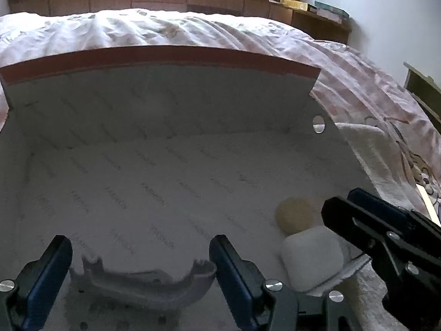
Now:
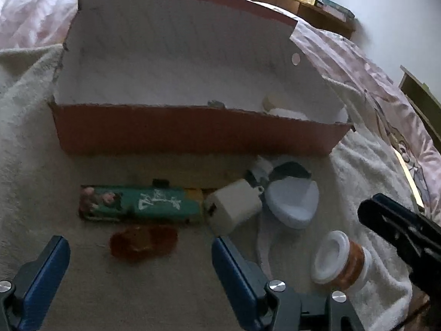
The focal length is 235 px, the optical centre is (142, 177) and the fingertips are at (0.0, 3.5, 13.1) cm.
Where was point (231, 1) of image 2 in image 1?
[228, 57]
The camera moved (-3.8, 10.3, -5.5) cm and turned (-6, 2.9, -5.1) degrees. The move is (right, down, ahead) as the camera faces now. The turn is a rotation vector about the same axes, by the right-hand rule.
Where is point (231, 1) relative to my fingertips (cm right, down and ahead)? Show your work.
In image 1: (228, 57)
Lens distortion: too large to triangulate
Estimated depth ~ 20.1 cm
Right of the camera ~ 10.4 cm
Down from the camera ~ -20.4 cm
From the fingertips = (right, down, depth) - fingertips = (10.4, -20.4, 20.1) - (0.0, 3.5, 13.1) = (10.4, -23.9, 7.0) cm
If I closed now, would that point be between the fingertips? no
